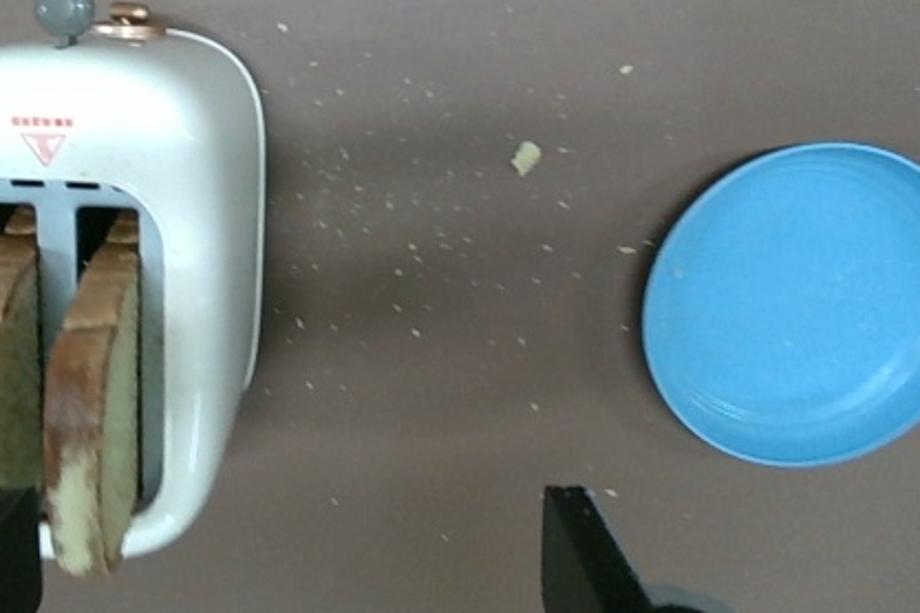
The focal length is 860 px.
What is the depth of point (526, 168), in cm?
49.7
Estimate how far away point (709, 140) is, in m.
0.494
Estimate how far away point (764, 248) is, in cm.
50.2
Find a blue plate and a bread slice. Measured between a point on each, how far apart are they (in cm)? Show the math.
Blue plate: pixel (817, 292), depth ≈ 50.8 cm
Bread slice: pixel (91, 371), depth ≈ 28.1 cm
Gap across the image ≈ 36.6 cm
Depth gap = 50.8 - 28.1 = 22.7 cm
Distance = sqrt(gap across the image^2 + depth gap^2) = sqrt(36.6^2 + 22.7^2) = 43.1 cm
